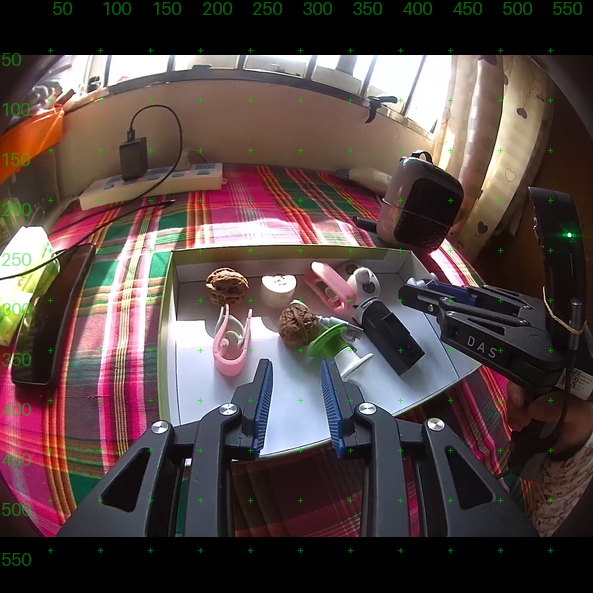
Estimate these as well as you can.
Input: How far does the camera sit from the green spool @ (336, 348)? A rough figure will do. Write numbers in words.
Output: Six inches.
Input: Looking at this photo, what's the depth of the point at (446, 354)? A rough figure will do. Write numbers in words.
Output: Seven inches.
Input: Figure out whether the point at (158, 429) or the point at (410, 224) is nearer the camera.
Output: The point at (158, 429).
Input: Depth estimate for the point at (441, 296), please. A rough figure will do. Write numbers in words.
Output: Six inches.
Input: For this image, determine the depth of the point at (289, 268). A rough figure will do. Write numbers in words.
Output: Eight inches.
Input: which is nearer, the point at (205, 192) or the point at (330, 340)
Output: The point at (330, 340).
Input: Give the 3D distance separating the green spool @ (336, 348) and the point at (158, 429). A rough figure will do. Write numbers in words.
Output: Four inches.
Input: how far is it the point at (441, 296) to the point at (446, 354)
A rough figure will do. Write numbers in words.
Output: Three inches.
